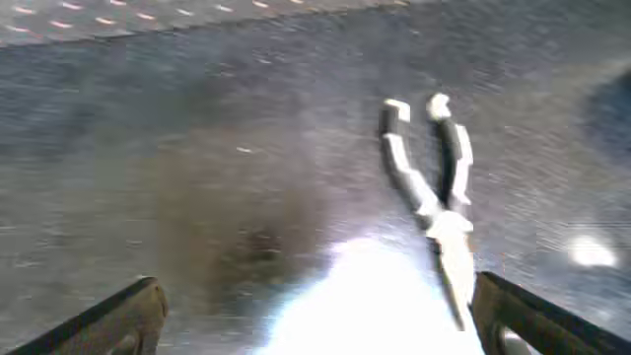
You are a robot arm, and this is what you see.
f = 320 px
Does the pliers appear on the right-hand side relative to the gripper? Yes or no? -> Yes
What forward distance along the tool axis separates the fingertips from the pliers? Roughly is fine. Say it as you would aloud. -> Twelve centimetres
